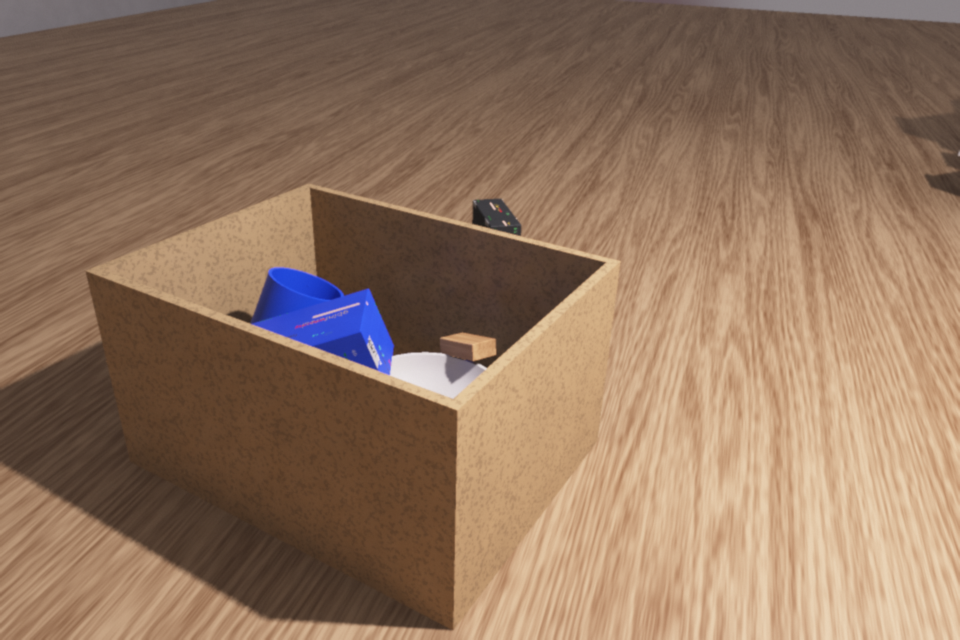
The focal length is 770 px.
Q1. Need the farther of the block at (468, 346) and pixel (244, 201) from the camera.
Options: pixel (244, 201) | the block at (468, 346)
A1. pixel (244, 201)

Q2. Is pixel (418, 206) nearer to the camera than pixel (55, 427), or the other way round?
Options: pixel (418, 206) | pixel (55, 427)
A2. pixel (55, 427)

Q3. Judging from the image, how far is pixel (290, 107) from pixel (405, 473)?
Options: 179 cm | 303 cm
A3. 179 cm

Q4. Checking: how far is pixel (290, 107) from my camera right now?
Options: 114 cm | 407 cm | 769 cm | 216 cm
A4. 216 cm

